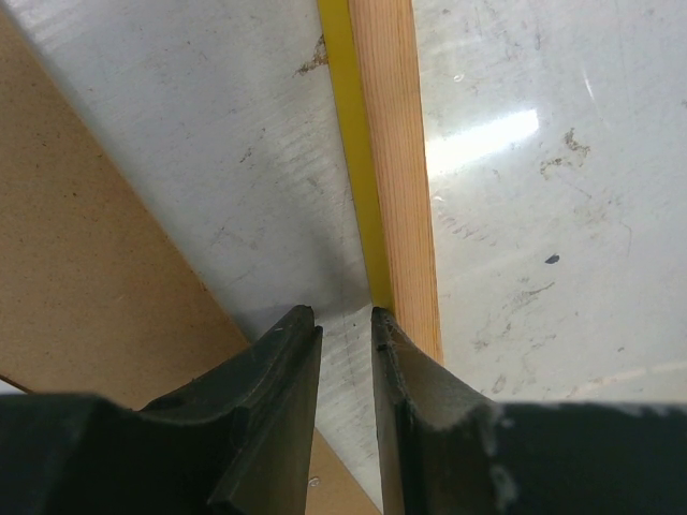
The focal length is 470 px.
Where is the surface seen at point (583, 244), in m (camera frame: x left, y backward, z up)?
(-0.097, -0.184, 0.005)

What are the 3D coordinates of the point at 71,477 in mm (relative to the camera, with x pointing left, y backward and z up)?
(19, -32, -15)

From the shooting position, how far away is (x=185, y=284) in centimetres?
12.8

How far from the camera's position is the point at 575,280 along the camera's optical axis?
19.3cm

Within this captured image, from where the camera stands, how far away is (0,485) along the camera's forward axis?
0.100ft

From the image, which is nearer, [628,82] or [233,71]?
[233,71]

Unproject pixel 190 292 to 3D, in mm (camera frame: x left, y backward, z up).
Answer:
(42, -130, -10)

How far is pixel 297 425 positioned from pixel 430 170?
3.30 inches

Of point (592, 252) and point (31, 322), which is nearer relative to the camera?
point (31, 322)

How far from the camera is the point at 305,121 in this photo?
0.402 feet

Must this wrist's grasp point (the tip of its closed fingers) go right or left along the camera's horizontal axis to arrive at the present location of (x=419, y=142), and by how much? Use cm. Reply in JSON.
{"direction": "right", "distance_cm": 2.2}

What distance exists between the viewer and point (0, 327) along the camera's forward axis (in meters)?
0.116

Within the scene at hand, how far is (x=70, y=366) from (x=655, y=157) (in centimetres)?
21.3

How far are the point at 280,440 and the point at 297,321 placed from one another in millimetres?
41

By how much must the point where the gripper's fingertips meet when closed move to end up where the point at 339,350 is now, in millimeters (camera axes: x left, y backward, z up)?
(1, -14, -14)

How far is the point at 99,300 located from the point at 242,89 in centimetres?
6.5

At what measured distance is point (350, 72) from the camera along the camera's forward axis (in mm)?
119

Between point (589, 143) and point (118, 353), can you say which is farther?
point (589, 143)

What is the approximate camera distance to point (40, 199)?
0.106 meters

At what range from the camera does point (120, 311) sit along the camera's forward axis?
0.125m

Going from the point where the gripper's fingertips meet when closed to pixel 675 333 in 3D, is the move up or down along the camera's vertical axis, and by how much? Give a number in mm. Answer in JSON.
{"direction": "down", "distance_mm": 23}

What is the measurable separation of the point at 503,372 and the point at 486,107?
0.394ft

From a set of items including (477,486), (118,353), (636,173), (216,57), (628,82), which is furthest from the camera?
(636,173)

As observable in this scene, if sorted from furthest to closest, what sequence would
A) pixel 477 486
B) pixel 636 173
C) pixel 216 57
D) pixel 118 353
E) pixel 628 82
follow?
pixel 636 173, pixel 628 82, pixel 118 353, pixel 216 57, pixel 477 486

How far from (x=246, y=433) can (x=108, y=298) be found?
0.249ft

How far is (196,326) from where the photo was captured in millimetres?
135

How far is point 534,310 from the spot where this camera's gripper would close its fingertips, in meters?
0.091
